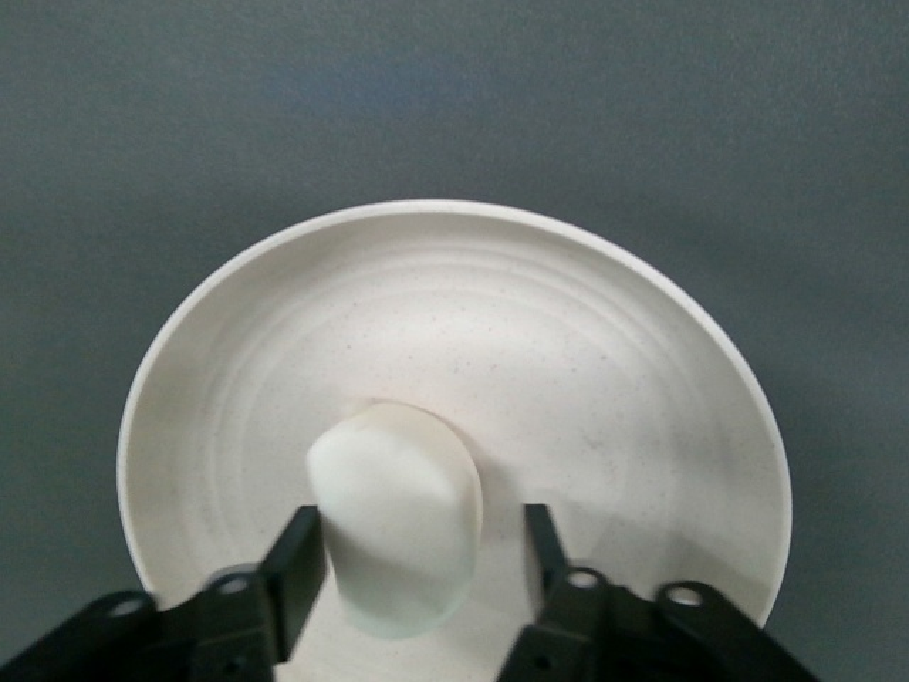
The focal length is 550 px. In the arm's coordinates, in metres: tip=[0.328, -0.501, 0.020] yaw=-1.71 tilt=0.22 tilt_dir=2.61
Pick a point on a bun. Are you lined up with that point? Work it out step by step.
Bun: pixel (398, 512)
Going straight down, the gripper lands at: (424, 555)
Error right in the image ~ -0.005 m
Error up in the image ~ 0.023 m
Image right, in the arm's axes = (cos(yaw), sin(yaw)) = (cos(-1.71), sin(-1.71)) = (-0.139, -0.990)
Image up, in the arm's axes = (-sin(yaw), cos(yaw)) = (0.990, -0.139)
Move = error right * image right + error up * image up = -0.005 * (-0.139, -0.990) + 0.023 * (0.990, -0.139) = (0.023, 0.002) m
Target = tip + move = (0.328, -0.501) + (0.023, 0.002) = (0.351, -0.499) m
Length of the move = sqrt(0.023**2 + 0.002**2) = 0.023 m
Lined up (within 0.02 m)? 0.023 >= 0.02, so no
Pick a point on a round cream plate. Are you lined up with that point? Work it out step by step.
Round cream plate: pixel (568, 355)
Going straight down, the gripper lands at: (424, 555)
Error right in the image ~ 0.043 m
Error up in the image ~ 0.054 m
Image right, in the arm's axes = (cos(yaw), sin(yaw)) = (cos(-1.71), sin(-1.71)) = (-0.139, -0.990)
Image up, in the arm's axes = (-sin(yaw), cos(yaw)) = (0.990, -0.139)
Move = error right * image right + error up * image up = 0.043 * (-0.139, -0.990) + 0.054 * (0.990, -0.139) = (0.047, -0.050) m
Target = tip + move = (0.328, -0.501) + (0.047, -0.050) = (0.375, -0.551) m
Length of the move = sqrt(0.047**2 + (-0.050)**2) = 0.069 m
Lined up (within 0.02 m)? 0.069 >= 0.02, so no
